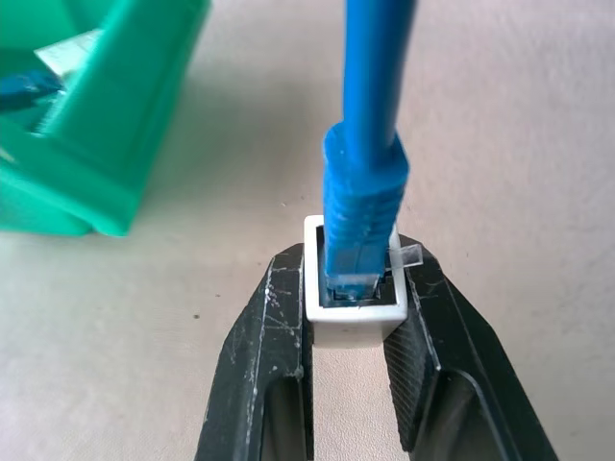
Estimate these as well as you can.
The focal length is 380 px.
(1) Where along the depth axis is point 310,122, counting from the camera in millimetres? Use a full sentence.
Solution: Judging by eye, point 310,122 is 185 mm from the camera.
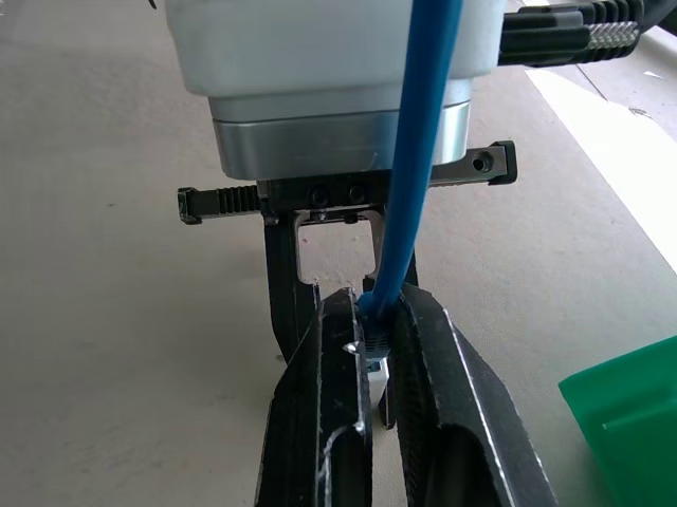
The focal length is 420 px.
(2) Where along the depth axis is point 606,252, counting from the camera in millimetres? Use a full sentence.
Solution: Judging by eye, point 606,252 is 187 mm from the camera.
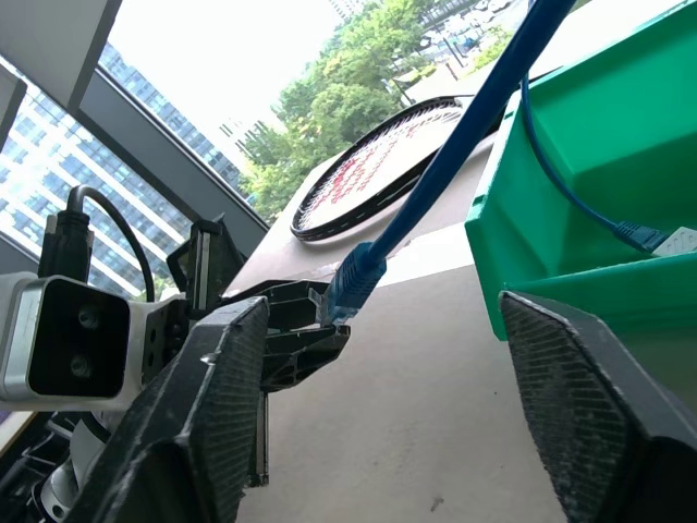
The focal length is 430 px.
(3) Where along the depth axis is point 392,349, counting from the camera in millimetres? Use a full sentence.
Solution: Judging by eye, point 392,349 is 332 mm from the camera.
